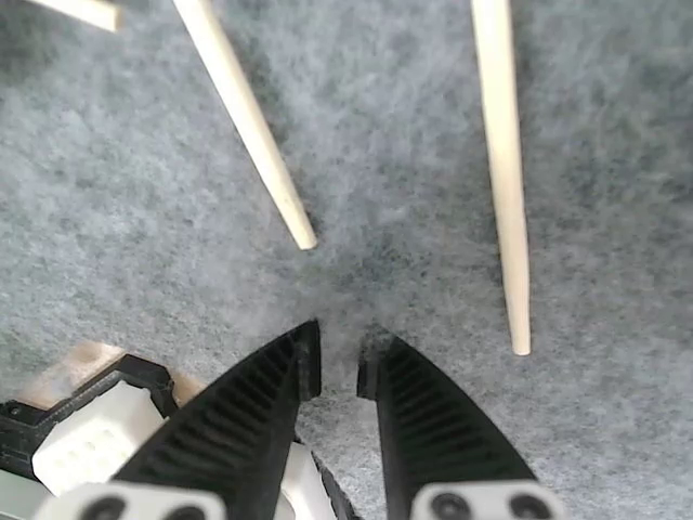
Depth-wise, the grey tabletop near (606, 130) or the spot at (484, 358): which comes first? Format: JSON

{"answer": "grey tabletop near (606, 130)"}

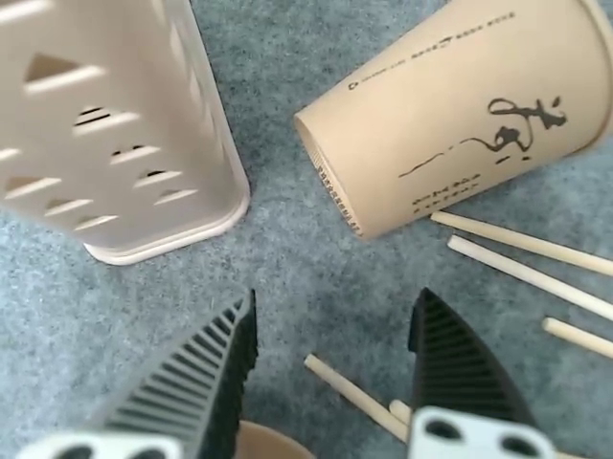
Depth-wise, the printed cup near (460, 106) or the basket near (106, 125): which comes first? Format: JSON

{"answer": "basket"}

